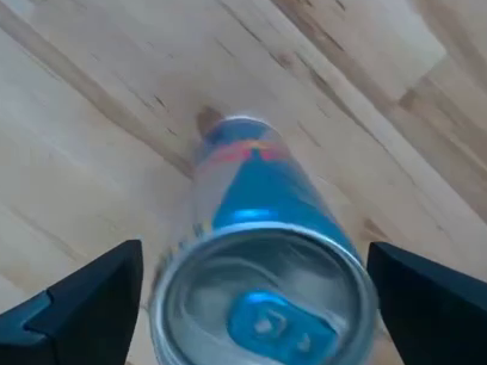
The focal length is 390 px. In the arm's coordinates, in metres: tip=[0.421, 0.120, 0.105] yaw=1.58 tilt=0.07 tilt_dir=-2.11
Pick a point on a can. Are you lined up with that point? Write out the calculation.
Can: at (264, 302)
Where the gripper would land: (265, 257)
Gap right in the image ≈ 0.000 m
Gap up in the image ≈ 0.000 m
Image right, in the arm's axes = (cos(yaw), sin(yaw)) = (cos(1.58), sin(1.58)) = (-0.009, 1.000)
Image up, in the arm's axes = (-sin(yaw), cos(yaw)) = (-1.000, -0.009)
Move = gap right × image right + gap up × image up = 0.000 × (-0.009, 1.000) + 0.000 × (-1.000, -0.009) = (0.000, 0.000) m
Target = tip + move = (0.421, 0.120) + (0.000, 0.000) = (0.421, 0.120) m
Distance to move = √(0.000² + 0.000²) = 0.000 m
Lined up (within 0.02 m)? 0.000 < 0.02, so yes
